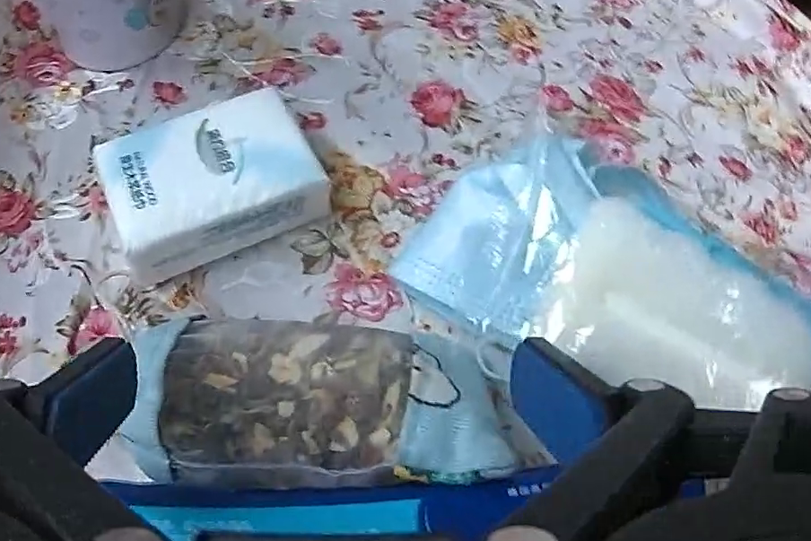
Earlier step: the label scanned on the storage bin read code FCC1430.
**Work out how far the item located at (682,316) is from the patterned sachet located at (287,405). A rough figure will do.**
105 mm.

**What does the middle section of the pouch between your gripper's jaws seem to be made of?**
It seems to be made of clear plastic film.

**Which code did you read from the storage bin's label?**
FCC1430

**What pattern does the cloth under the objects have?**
It has a floral print, mostly red and pink roses on a white background.

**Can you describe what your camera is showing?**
A flower-print cloth holds a white tissue packet, a light blue face mask, a translucent white packet and a pouch of dried brown and yellowish pieces, with a blue item at the bottom behind the dark gripper jaws.

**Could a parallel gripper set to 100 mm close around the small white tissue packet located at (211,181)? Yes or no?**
Yes.

